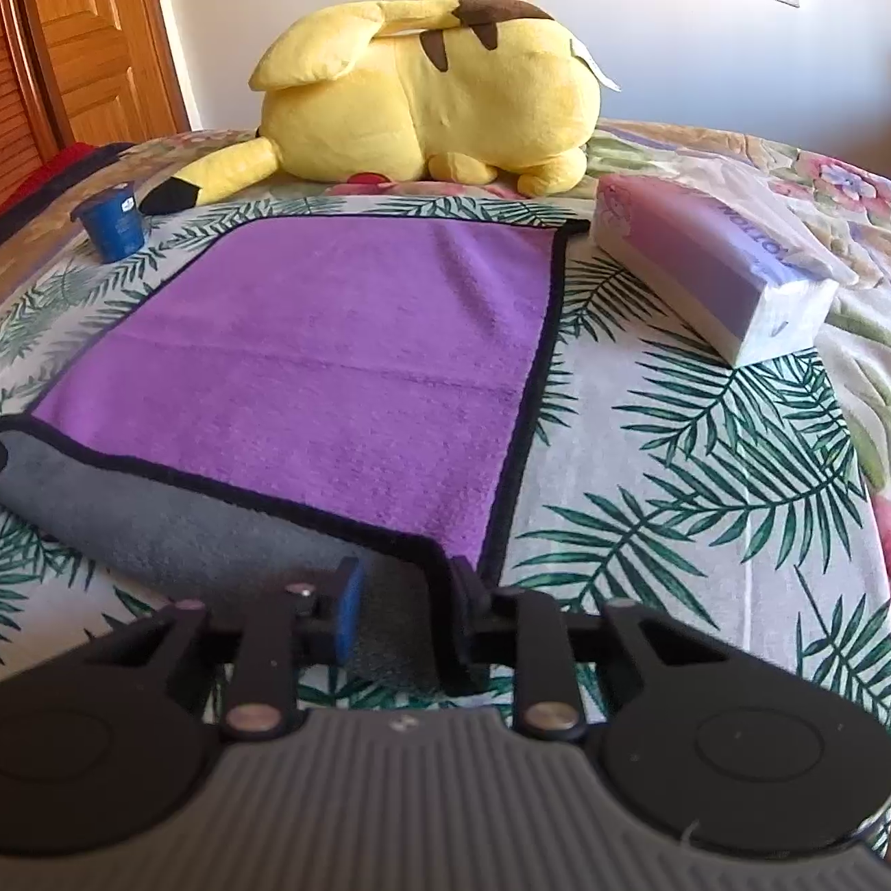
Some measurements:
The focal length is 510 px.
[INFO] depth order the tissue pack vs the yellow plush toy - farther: the yellow plush toy
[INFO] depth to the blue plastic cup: 38.1 cm
